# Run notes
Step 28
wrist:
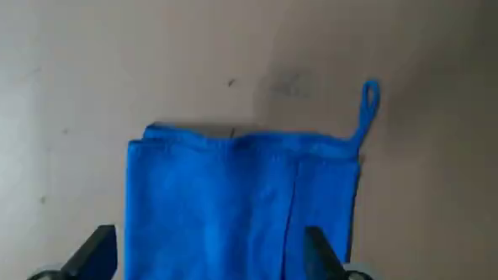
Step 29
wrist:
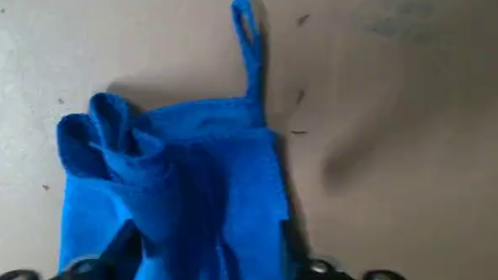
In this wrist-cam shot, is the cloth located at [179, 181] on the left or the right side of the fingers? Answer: left
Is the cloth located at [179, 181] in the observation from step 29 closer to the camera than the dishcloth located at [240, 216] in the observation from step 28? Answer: yes
